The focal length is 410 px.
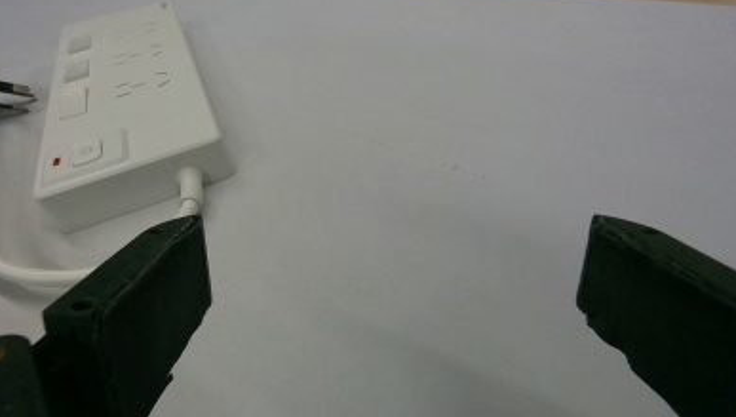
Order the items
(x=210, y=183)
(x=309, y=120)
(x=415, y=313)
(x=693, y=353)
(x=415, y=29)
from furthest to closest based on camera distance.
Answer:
(x=415, y=29)
(x=309, y=120)
(x=210, y=183)
(x=415, y=313)
(x=693, y=353)

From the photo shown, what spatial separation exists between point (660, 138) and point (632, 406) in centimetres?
14.1

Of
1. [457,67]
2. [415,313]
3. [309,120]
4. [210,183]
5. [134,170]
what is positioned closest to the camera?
[415,313]

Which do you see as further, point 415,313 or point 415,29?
point 415,29

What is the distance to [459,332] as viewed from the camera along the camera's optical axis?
0.478 ft

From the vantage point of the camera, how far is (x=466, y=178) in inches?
7.81

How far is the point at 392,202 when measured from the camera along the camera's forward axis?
0.191 m

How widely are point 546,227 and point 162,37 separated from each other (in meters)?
0.271

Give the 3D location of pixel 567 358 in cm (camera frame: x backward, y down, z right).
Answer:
(-13.7, 4.9, 6.5)

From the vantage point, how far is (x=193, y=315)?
8.3 centimetres

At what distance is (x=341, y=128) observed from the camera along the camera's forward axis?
233 mm

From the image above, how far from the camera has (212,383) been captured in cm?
13.9

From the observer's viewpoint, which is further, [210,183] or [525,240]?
[210,183]

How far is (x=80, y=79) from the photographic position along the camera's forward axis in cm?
24.6

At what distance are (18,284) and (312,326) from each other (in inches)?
5.20

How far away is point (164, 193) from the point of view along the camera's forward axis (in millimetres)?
200

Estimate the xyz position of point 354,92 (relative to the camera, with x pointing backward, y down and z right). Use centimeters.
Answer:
(-25.8, -7.3, -0.9)

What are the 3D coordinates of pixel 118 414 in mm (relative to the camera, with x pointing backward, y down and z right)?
(-60, 31, -37)

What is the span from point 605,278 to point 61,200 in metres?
0.210

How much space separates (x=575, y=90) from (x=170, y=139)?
22.3 centimetres

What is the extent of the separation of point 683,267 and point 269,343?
12.3 cm

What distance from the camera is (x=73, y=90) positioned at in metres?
0.237

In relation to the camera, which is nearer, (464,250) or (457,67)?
(464,250)
